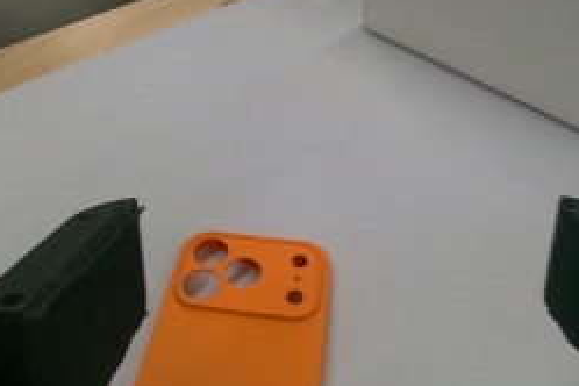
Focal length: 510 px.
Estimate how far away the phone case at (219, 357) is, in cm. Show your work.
Actual span ~ 7.4 cm
Opposite edges: (147, 350), (323, 368)
Span in pixels = sqrt((323 - 147)**2 + (368 - 350)**2) = 177 px
Distance = focal length * actual span / span in pixels = 510 * 7.4 / 177 = 21.3 cm
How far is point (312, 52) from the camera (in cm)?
40.0
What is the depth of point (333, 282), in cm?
25.3
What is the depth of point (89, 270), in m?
0.077
